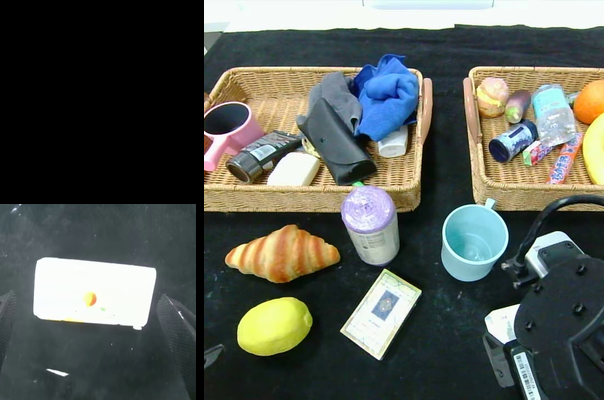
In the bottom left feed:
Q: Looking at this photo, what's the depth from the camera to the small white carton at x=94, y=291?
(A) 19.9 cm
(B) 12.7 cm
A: B
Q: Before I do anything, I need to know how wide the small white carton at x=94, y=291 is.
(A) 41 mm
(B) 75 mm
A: A
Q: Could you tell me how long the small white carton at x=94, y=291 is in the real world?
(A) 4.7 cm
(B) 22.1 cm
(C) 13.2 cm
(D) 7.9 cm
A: D
